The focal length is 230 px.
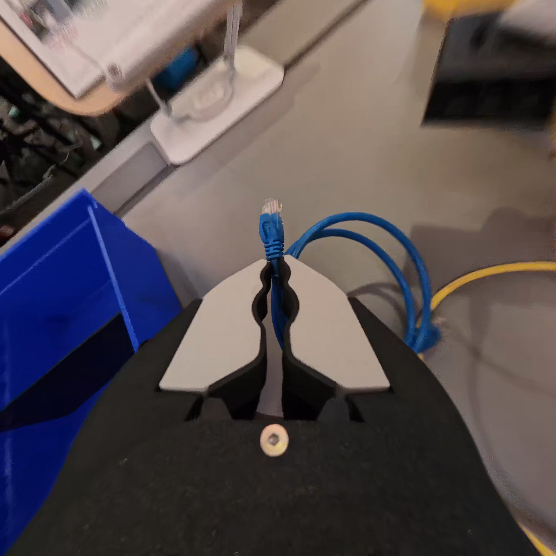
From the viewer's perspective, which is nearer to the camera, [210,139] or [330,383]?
[330,383]

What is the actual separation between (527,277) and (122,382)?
27.5cm

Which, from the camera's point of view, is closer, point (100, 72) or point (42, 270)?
point (100, 72)

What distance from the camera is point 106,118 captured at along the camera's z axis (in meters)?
1.962

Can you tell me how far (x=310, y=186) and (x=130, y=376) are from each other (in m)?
0.271

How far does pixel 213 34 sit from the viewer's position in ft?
6.117

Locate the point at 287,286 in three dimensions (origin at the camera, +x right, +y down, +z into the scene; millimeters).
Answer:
(4, 4, 101)

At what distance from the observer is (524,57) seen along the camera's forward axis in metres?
0.099

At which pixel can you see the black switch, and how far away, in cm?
(493, 75), 10.2 cm

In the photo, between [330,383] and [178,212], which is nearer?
[330,383]

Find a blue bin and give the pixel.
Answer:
(60, 285)

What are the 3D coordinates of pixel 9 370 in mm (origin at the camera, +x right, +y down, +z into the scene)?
(-301, 104, 262)

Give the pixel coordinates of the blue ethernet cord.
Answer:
(272,237)

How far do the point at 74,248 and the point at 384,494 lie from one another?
1.182ft

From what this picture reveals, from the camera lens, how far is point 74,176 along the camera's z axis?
1.485m

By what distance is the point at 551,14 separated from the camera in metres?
0.094

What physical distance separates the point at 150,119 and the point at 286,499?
1.927 feet

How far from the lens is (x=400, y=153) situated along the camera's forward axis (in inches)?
10.25

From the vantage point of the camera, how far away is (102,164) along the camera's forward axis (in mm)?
448

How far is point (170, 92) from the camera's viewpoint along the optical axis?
5.887ft

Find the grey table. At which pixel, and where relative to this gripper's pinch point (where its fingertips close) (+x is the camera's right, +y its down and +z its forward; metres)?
[316, 150], offset (0.050, -0.153, 0.156)

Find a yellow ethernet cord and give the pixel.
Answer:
(483, 272)
